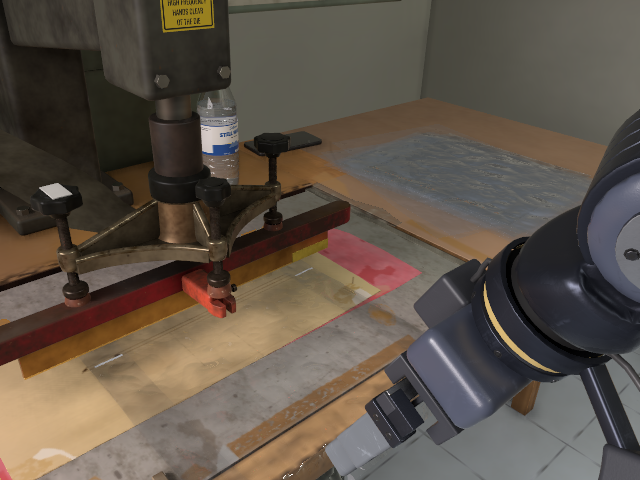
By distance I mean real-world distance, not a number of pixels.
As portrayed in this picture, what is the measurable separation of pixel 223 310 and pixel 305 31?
177.3 centimetres

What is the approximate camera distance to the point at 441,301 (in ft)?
1.025

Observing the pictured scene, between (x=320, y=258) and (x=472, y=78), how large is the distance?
1975 mm

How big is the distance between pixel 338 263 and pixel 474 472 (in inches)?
34.91

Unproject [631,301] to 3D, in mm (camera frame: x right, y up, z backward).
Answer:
(122, -24, -225)

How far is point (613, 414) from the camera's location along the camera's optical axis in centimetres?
25.0

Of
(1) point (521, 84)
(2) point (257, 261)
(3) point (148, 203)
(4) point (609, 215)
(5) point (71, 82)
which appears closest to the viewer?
(4) point (609, 215)

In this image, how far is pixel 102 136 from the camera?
3.292ft

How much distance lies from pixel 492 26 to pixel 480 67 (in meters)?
0.171

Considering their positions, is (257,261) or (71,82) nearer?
(257,261)

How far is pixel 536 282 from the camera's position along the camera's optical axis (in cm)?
24.1

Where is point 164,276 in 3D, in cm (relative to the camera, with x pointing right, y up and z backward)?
(-15.8, -3.7, -58.3)

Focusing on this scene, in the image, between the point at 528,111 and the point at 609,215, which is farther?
the point at 528,111

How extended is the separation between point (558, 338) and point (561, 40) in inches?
87.24

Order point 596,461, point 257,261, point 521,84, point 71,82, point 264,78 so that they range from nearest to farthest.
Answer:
1. point 257,261
2. point 71,82
3. point 596,461
4. point 264,78
5. point 521,84

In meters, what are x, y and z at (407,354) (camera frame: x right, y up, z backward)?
(0.044, -0.057, -0.287)

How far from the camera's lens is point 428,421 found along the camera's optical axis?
1.527 meters

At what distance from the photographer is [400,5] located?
2407 millimetres

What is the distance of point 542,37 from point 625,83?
1.190 feet

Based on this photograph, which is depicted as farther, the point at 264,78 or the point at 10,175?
the point at 264,78

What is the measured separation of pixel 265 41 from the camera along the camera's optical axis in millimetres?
2020

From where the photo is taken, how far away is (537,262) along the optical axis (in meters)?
0.248

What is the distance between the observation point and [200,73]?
1.618ft
